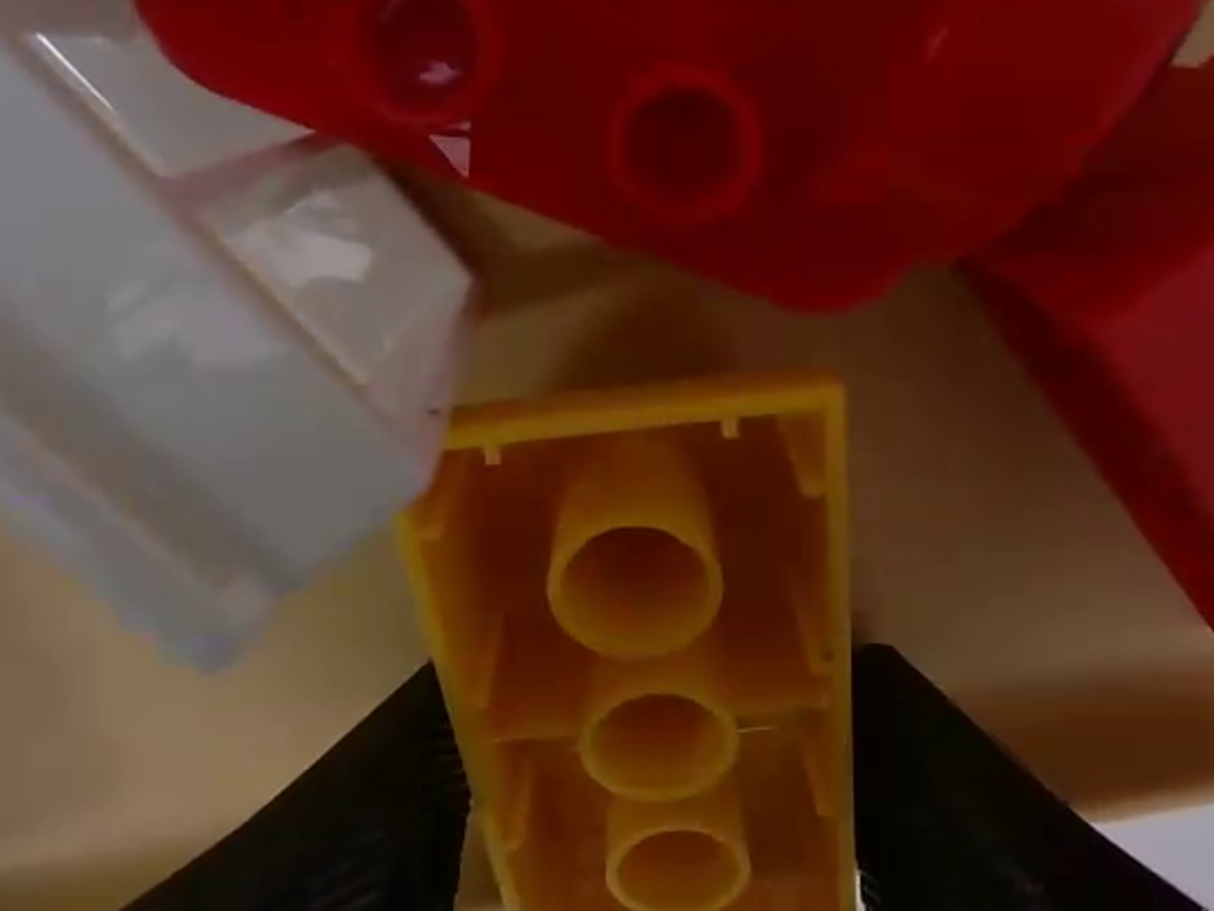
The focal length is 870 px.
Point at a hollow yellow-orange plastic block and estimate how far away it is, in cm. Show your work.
Pixel: (626, 556)
Opposite edges: (434, 650), (848, 642)
Apparent span = √((848 − 434)² + (650 − 642)²) = 414 px
True span ≈ 3.6 cm
Depth = focal length × true span / apparent span = 870 × 3.6 / 414 = 7.6 cm
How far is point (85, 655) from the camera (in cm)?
9.3
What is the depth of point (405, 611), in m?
0.091
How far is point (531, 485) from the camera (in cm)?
7.9
